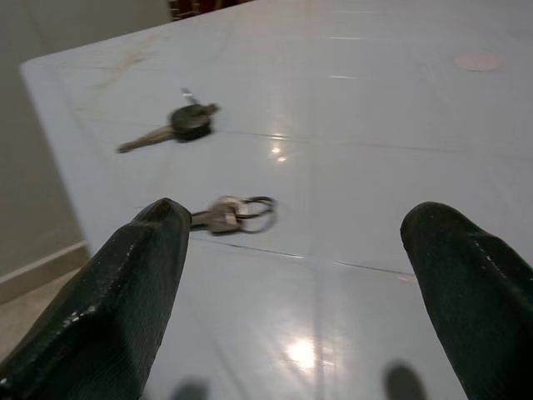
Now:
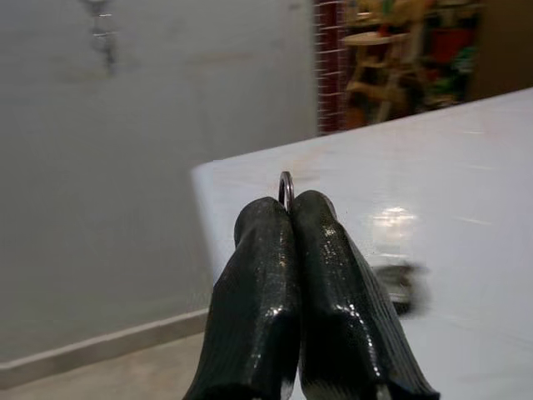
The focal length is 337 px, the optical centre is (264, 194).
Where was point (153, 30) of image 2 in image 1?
out of view
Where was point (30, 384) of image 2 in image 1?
out of view
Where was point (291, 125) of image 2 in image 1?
[147, 28]
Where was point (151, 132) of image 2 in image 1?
out of view
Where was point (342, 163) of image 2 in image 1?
[178, 45]
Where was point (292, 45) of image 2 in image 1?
out of view
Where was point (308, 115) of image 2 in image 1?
[163, 16]
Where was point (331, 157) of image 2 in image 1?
[168, 41]
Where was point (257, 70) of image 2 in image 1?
out of view
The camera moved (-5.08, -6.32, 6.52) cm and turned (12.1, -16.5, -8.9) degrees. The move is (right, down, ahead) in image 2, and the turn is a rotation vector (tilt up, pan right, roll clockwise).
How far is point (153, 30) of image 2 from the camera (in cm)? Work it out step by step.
Match in image 1: out of view, so can't triangulate
Estimated depth ≈ 76.9 cm
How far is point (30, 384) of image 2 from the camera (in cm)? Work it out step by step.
Match in image 1: out of view, so can't triangulate
Estimated depth ≈ 101.0 cm
